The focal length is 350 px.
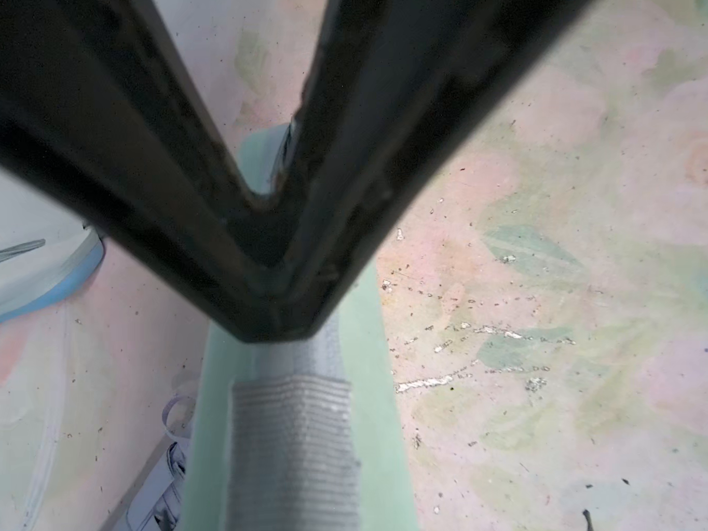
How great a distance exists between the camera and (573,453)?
0.653 ft

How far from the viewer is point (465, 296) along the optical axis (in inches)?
8.67

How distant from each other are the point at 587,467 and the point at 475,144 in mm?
178

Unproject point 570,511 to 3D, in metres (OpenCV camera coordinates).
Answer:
(0.111, 0.121, 0.194)

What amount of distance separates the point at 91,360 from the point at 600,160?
0.37 m

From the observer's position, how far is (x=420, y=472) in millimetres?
207

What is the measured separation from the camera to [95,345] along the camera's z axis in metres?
0.25

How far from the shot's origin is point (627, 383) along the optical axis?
0.20 metres

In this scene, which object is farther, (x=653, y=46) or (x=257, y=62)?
(x=257, y=62)

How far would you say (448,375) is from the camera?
0.703 feet

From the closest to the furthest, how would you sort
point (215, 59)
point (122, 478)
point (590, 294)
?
point (590, 294) < point (122, 478) < point (215, 59)

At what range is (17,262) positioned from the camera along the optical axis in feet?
0.92

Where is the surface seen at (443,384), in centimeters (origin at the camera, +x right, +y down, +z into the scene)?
(5.1, 6.7, 21.4)

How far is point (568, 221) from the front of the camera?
0.22 m

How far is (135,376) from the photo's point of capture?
24.4 cm

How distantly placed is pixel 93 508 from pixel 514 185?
0.37 metres

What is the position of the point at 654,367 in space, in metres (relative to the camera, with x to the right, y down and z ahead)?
(0.150, 0.050, 0.202)

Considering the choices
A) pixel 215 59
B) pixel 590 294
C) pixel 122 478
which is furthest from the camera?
pixel 215 59

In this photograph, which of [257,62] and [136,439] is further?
[257,62]

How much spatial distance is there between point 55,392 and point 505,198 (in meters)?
0.37

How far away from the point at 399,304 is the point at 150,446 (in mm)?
207

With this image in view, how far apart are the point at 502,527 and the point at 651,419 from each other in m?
0.09

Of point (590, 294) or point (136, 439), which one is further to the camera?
point (136, 439)
